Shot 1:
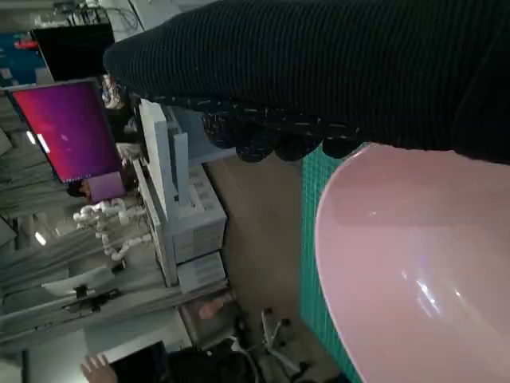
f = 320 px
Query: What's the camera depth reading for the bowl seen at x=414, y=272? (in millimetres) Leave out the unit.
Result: 225
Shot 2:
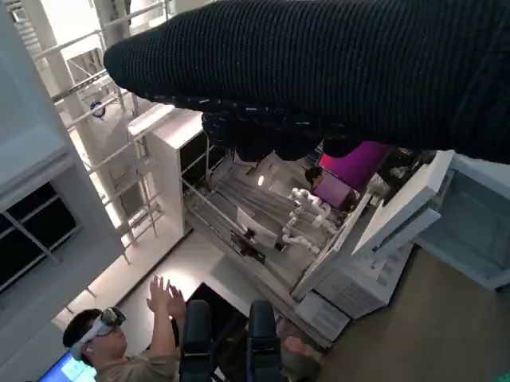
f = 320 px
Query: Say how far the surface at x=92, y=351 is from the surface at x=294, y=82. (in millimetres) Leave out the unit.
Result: 1206
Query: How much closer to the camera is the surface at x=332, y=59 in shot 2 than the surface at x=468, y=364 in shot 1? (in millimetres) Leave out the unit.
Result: 130
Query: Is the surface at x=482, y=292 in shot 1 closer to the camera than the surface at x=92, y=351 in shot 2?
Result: yes
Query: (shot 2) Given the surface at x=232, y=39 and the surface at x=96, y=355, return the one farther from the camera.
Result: surface at x=96, y=355
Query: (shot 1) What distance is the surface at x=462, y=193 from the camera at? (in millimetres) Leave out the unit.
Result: 176
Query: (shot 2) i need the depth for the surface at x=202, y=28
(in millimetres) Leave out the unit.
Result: 76
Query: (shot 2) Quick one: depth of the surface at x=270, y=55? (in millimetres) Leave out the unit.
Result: 70
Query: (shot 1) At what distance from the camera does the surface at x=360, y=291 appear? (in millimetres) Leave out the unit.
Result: 224
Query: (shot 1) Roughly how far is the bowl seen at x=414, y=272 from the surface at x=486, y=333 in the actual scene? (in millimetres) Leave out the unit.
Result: 51
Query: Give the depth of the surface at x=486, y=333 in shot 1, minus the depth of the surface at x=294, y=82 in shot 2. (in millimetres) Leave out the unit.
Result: 127
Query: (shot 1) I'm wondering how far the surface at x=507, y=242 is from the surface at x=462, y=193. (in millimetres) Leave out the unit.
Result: 39
